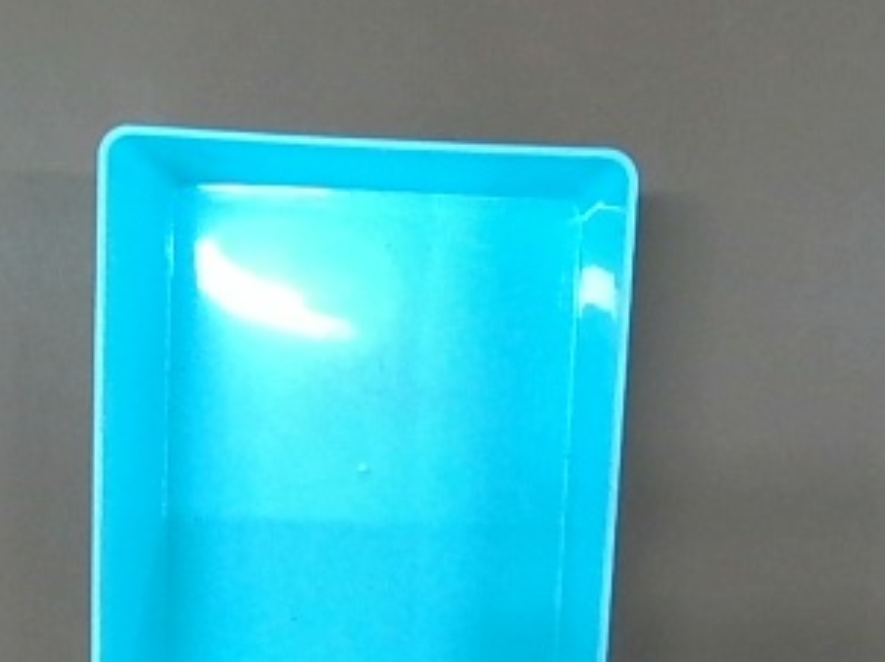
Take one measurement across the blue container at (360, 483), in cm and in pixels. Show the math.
Actual size: about 24.7 cm
Edge pixels: (96, 471), (619, 490)
Size in pixels = sqrt((619 - 96)^2 + (490 - 471)^2) = 523 px
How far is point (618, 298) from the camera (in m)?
0.53
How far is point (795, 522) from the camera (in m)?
0.64
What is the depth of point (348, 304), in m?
0.62
